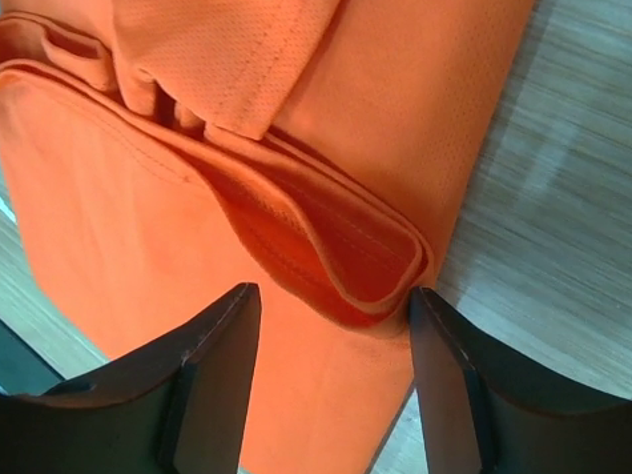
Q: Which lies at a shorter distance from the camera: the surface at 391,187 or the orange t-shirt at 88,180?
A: surface at 391,187
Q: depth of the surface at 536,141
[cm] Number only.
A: 12.6
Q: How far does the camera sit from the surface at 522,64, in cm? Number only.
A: 12.1
